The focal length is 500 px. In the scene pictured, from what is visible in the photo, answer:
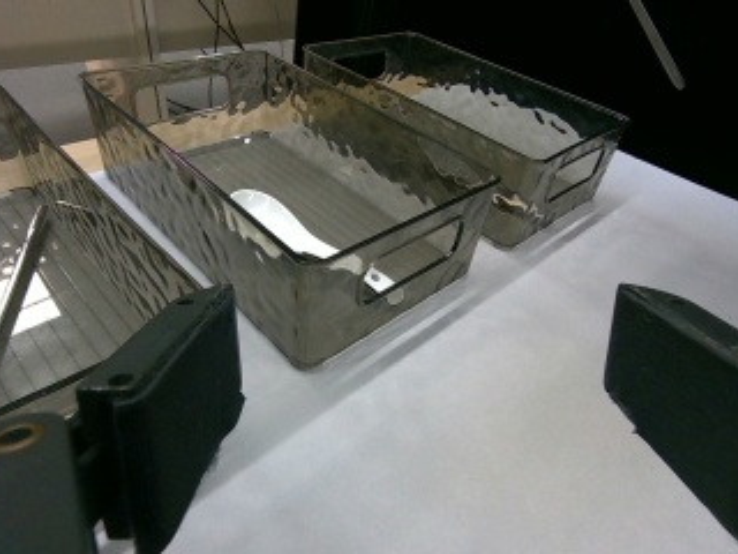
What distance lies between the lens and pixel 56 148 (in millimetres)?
273

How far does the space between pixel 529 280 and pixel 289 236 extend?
17.2 centimetres

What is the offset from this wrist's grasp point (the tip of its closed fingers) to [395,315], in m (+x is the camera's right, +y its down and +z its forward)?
(0.003, 0.016, 0.192)

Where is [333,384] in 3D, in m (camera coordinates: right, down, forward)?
(-0.019, 0.057, 0.268)

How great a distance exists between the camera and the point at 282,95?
44.2 centimetres

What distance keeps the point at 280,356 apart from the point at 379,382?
0.06m

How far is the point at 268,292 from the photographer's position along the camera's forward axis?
0.26m

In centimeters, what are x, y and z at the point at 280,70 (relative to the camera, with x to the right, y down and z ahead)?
(-7.6, -17.7, 43.0)

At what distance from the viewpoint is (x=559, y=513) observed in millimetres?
225

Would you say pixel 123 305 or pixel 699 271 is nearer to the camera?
pixel 123 305

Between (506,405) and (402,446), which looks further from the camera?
(506,405)

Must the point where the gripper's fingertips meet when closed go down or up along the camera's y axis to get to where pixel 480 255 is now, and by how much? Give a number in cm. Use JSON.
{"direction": "up", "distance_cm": 2.4}

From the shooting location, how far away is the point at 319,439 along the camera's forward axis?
9.52 inches

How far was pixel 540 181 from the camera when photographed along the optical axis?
34.5 centimetres

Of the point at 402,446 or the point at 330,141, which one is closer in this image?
the point at 402,446

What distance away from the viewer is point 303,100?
16.65 inches

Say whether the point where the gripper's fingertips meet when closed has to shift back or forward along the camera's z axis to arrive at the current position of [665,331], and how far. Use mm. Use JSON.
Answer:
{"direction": "back", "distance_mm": 34}

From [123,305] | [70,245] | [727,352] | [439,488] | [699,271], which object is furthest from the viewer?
[699,271]

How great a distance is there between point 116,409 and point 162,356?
0.036 feet

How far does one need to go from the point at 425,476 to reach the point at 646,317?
6.85 inches

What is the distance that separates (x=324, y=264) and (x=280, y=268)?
2.5 centimetres

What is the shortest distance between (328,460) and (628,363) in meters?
0.17

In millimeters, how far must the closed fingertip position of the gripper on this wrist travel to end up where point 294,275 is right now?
127

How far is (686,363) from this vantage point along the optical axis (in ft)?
0.25

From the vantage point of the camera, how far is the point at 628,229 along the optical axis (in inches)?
16.77

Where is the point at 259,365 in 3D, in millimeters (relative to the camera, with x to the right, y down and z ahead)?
(-59, 48, 272)

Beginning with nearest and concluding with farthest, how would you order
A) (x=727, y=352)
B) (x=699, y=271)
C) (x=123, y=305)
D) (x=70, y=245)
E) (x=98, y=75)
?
(x=727, y=352) → (x=123, y=305) → (x=70, y=245) → (x=98, y=75) → (x=699, y=271)
